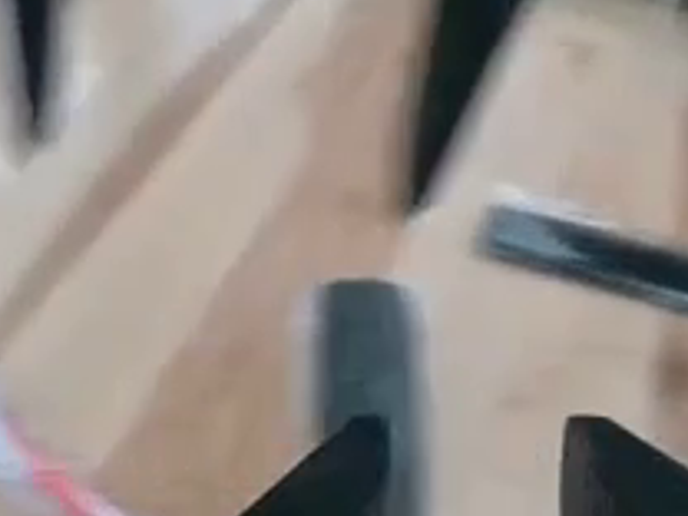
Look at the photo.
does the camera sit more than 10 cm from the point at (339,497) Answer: no
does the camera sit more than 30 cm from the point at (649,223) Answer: yes
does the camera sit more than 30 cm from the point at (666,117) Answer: yes
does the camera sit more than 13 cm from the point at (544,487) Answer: yes
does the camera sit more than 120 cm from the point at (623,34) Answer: no
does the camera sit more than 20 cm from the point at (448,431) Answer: yes
